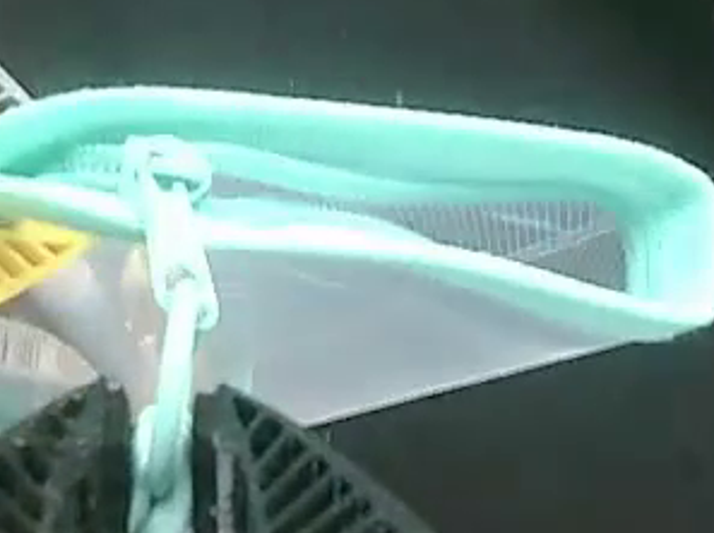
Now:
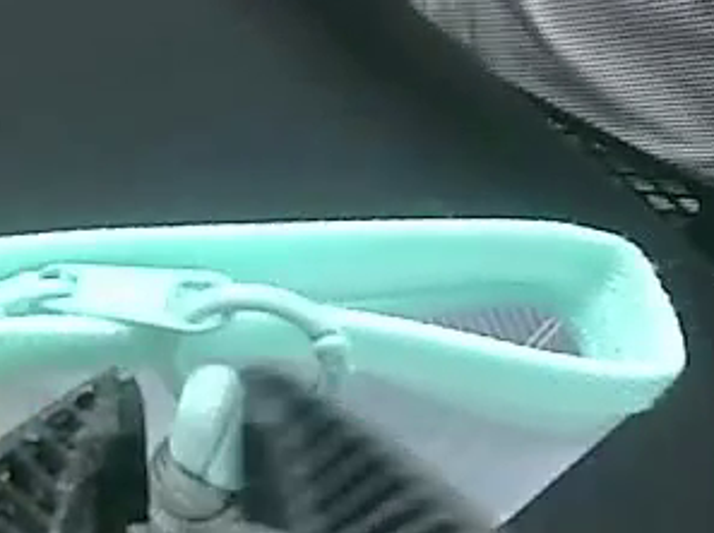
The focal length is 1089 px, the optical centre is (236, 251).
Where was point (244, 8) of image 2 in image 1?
out of view
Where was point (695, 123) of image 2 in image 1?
out of view
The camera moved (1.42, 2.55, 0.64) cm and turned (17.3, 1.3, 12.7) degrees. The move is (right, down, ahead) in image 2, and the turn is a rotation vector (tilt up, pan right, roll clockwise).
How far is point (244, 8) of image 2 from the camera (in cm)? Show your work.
Match in image 1: out of view, so can't triangulate
Depth: about 55.8 cm
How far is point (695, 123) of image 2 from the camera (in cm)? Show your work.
Match in image 1: out of view, so can't triangulate
Depth: about 64.2 cm
